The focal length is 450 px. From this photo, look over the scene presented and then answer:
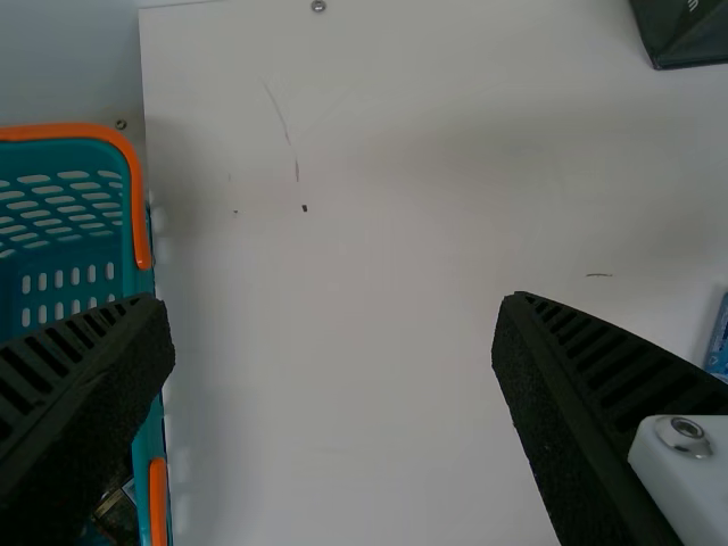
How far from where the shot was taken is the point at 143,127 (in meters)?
0.41

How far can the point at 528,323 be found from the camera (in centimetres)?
9.9

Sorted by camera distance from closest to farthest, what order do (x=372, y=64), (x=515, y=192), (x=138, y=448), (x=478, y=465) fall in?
1. (x=138, y=448)
2. (x=478, y=465)
3. (x=515, y=192)
4. (x=372, y=64)

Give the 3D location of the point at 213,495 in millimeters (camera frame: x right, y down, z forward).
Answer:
(-111, 168, 323)

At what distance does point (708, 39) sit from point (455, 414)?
15.41 inches

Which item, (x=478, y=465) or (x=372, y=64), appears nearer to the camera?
(x=478, y=465)

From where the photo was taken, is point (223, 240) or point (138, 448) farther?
point (223, 240)

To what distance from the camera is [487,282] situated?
0.37 m

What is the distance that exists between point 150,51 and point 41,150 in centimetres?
13.8

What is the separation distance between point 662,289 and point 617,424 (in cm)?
36.8

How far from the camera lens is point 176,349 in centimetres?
34.8

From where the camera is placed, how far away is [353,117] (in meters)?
0.40

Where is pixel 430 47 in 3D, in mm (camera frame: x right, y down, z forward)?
(64, -210, 424)

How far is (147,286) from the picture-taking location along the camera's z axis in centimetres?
31.9

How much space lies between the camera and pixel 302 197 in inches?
15.07

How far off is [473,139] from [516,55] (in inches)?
4.05

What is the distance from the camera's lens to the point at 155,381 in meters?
0.10

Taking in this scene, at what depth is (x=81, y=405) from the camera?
77mm

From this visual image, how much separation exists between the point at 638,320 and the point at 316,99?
33.9cm

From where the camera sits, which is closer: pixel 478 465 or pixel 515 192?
pixel 478 465

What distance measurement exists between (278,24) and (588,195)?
0.33 m

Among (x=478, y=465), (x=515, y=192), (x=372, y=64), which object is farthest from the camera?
(x=372, y=64)

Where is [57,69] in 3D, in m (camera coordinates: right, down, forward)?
(-0.327, -0.209, 0.468)
